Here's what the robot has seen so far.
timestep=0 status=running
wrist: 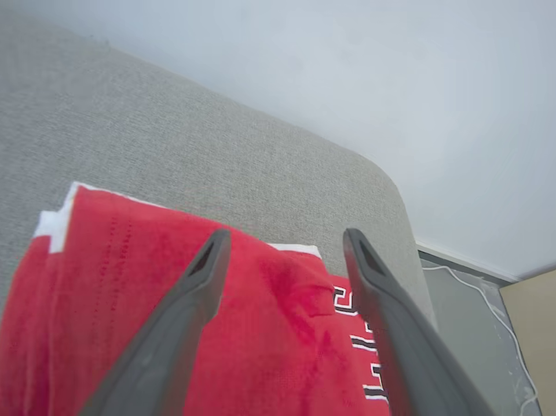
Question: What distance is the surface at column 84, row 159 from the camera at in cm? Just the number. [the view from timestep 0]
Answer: 20

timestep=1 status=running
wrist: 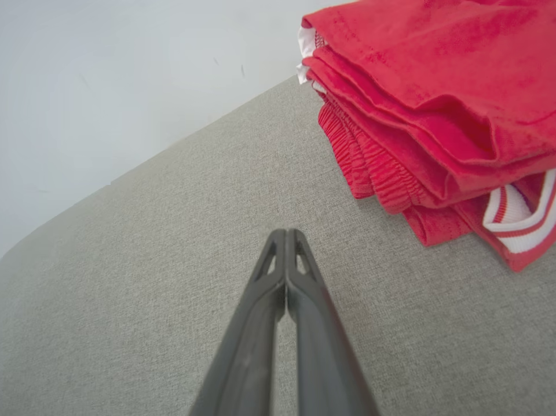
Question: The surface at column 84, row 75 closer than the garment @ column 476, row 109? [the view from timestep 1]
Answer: no

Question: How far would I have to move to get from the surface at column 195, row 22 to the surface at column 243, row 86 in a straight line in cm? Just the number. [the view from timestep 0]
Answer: 10

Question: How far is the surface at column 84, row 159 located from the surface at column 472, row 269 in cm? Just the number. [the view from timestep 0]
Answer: 104

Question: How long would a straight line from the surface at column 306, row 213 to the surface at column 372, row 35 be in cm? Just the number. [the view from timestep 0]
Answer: 28

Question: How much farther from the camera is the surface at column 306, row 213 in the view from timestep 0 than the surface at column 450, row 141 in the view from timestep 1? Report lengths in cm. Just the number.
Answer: 18

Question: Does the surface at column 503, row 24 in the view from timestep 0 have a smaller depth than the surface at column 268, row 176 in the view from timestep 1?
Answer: no

